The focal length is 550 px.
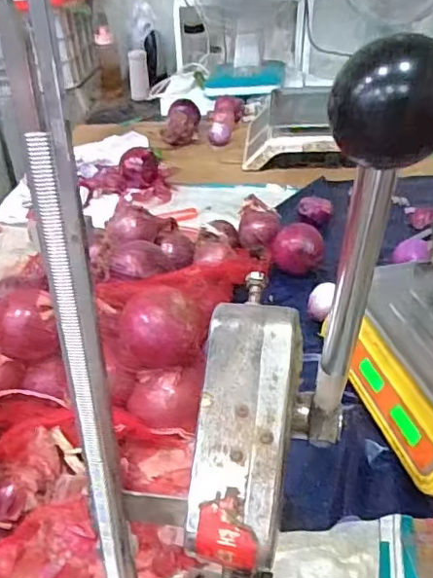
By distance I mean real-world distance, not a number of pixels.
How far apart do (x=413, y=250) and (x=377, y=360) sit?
30.7 centimetres

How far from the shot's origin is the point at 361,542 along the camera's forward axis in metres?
0.601

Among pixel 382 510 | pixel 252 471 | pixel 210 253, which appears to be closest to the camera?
pixel 252 471

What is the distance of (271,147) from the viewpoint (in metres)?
1.290

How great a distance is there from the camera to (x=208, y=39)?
5.487 ft

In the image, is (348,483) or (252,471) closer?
(252,471)

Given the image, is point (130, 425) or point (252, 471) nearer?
point (252, 471)

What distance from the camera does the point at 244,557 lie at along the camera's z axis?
33.5cm

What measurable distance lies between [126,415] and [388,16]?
3.909 feet

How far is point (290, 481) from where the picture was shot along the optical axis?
2.109 feet

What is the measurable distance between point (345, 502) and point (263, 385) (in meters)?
0.358

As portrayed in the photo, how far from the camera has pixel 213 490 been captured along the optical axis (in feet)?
1.127

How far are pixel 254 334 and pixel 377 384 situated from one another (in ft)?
1.324

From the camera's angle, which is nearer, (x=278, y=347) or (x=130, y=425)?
(x=278, y=347)

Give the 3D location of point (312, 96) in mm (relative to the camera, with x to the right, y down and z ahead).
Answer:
(227, -460, 1418)

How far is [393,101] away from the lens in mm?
136

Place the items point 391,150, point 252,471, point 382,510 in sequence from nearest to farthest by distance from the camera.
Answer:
point 391,150 < point 252,471 < point 382,510

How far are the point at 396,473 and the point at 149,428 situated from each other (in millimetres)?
304

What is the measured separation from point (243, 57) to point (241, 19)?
9.2 centimetres

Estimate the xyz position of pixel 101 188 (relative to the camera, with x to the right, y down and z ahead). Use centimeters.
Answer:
(-26.3, -22.4, 124.5)

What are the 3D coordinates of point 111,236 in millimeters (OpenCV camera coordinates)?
(-179, -85, 921)

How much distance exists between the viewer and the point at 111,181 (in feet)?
4.136

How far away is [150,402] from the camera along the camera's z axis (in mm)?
701
